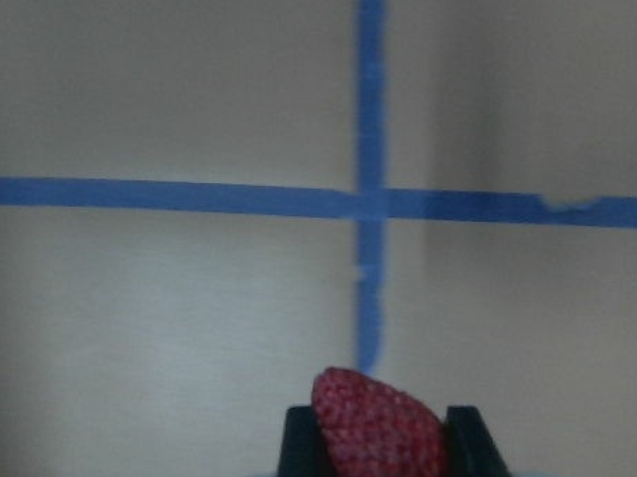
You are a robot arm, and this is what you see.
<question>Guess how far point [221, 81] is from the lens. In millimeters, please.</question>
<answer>Roughly 208 mm.</answer>
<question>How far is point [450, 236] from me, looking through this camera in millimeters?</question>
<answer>Roughly 209 mm.</answer>
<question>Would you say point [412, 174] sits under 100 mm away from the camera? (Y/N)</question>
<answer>N.</answer>
